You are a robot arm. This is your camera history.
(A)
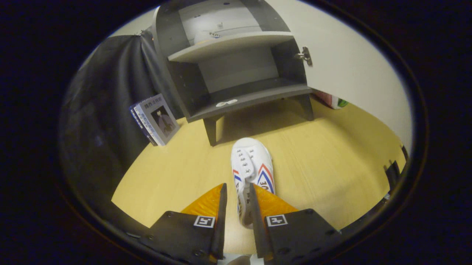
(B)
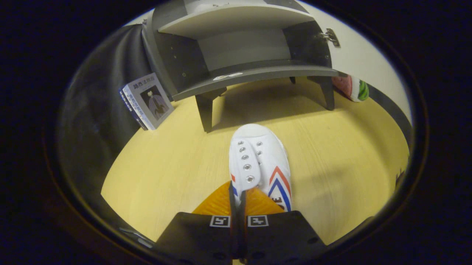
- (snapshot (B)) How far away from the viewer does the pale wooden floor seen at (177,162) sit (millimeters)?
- 243 millimeters
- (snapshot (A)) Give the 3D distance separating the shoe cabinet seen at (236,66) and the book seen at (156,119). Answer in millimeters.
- 470 millimeters
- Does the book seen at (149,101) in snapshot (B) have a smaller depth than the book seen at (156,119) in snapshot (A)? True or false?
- true
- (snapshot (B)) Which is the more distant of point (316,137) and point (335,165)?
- point (316,137)
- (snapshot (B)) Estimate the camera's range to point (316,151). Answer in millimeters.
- 169 millimeters
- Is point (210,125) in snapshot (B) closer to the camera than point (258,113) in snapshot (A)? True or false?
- true
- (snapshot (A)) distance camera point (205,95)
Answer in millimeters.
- 468 millimeters
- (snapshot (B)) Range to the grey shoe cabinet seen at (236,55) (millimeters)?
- 392 millimeters
